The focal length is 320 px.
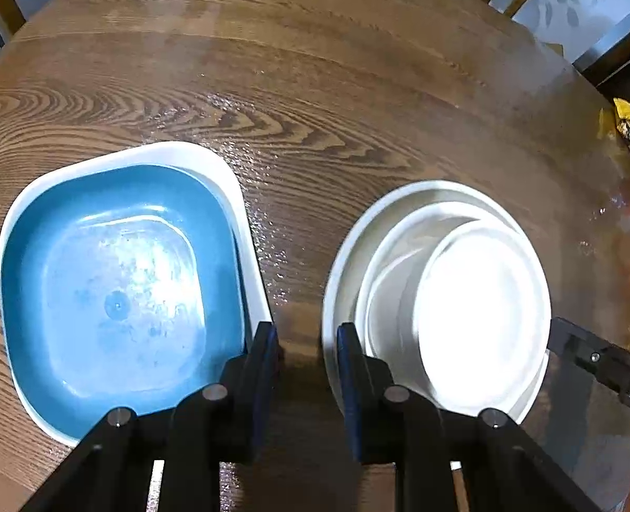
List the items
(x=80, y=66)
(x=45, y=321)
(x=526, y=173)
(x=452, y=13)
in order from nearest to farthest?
1. (x=45, y=321)
2. (x=80, y=66)
3. (x=526, y=173)
4. (x=452, y=13)

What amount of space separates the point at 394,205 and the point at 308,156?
0.08 meters

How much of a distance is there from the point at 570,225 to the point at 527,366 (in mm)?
233

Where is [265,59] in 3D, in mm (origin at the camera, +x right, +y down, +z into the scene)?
(-38, -150, 212)

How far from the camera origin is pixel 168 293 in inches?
5.80

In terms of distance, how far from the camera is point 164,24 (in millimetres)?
200

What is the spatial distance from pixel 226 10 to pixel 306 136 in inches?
6.27

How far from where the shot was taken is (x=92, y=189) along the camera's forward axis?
0.441ft

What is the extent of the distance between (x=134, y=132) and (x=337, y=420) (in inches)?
8.60

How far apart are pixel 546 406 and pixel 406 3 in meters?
0.45

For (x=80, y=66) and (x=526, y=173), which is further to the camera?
(x=526, y=173)

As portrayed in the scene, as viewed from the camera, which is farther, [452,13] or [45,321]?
[452,13]

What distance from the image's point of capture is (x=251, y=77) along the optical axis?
0.20 meters

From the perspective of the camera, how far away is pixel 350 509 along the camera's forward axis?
15.3cm

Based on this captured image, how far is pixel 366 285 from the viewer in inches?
4.86

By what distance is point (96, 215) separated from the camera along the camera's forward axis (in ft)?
0.46

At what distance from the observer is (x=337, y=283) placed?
0.13m

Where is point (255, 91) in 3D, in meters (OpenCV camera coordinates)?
(-0.042, -0.116, 0.203)

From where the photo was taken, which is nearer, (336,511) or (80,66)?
(336,511)

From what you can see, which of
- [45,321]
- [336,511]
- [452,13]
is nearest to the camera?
[45,321]

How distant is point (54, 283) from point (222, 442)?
0.455 ft

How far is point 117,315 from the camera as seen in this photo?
13.8 centimetres

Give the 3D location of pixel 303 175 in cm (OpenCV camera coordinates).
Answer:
(-0.7, -5.0, 19.6)
